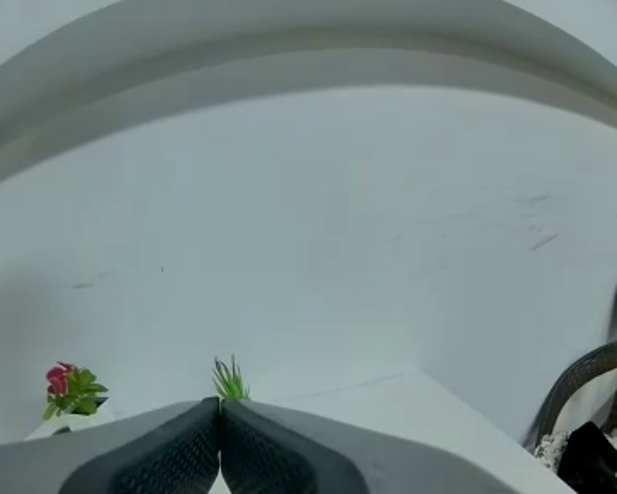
The segment joining the surface at 303,48 and the surface at 16,241 has a length of 753 millimetres.
The segment joining the surface at 92,294 and the surface at 104,85 has a length of 449 millimetres.
The segment joining the surface at 390,189 and the surface at 393,143 has a length of 94 millimetres.
Relative to the camera, the surface at 175,73 sits at a depth of 419 millimetres.
The camera is separated from the surface at 104,85 by 382 millimetres.
